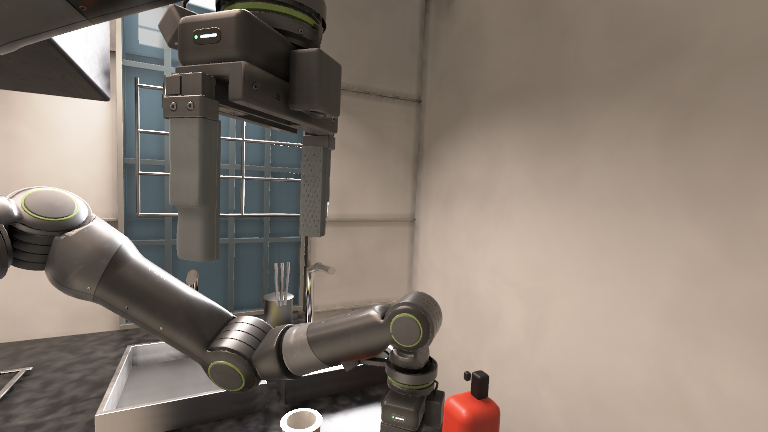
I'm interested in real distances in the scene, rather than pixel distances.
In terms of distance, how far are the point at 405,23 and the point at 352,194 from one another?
1.02m

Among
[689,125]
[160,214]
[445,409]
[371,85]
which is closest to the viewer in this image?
[445,409]

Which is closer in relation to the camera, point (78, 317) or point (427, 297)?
point (427, 297)

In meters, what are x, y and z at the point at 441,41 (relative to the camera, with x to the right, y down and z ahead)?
(0.311, -0.943, 1.974)

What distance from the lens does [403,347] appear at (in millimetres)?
460

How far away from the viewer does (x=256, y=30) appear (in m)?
0.19

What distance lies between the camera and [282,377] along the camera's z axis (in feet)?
1.74

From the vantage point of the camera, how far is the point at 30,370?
3.792 feet

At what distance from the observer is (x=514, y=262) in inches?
59.19

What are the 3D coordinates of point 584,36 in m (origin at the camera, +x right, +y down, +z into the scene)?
(0.675, -0.604, 1.230)

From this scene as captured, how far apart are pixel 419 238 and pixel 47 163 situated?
1.74m

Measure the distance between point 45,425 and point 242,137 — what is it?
1.16 m

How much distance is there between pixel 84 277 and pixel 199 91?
490 millimetres

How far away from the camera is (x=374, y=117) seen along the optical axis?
2044 mm

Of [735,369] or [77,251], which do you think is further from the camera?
[735,369]

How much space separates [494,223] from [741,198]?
32.56 inches

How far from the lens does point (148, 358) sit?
3.974 ft

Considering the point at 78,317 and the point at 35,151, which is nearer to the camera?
the point at 35,151

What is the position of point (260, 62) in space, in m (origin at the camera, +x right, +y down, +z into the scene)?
(-0.067, -0.083, 0.199)

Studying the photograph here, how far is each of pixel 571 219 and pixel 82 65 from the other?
1626 millimetres

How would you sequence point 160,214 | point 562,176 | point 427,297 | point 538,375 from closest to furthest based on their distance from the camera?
point 427,297
point 562,176
point 538,375
point 160,214

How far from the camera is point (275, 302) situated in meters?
1.49

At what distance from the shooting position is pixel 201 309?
0.56 meters
